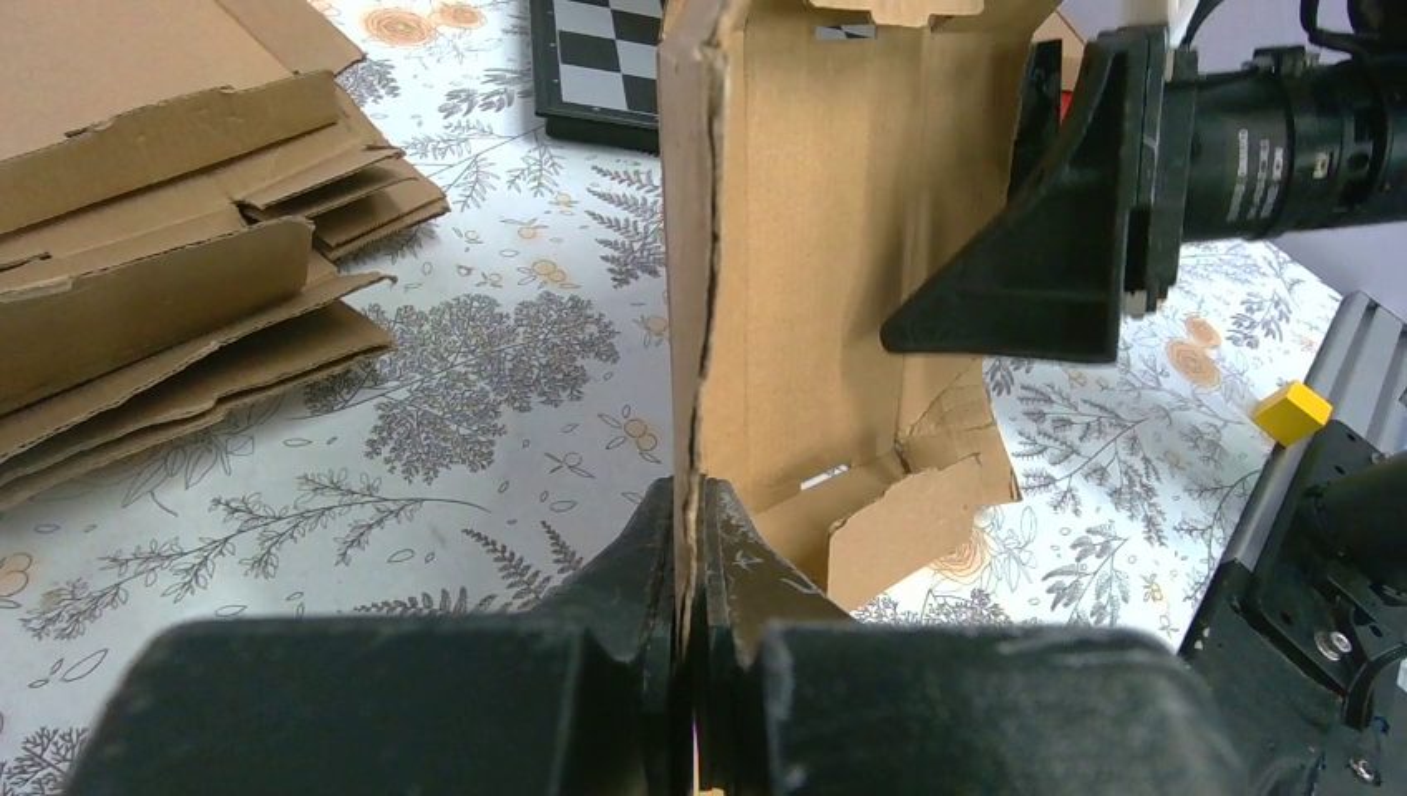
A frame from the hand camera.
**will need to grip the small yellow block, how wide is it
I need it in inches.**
About 1.3 in.

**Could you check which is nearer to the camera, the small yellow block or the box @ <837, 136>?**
The box.

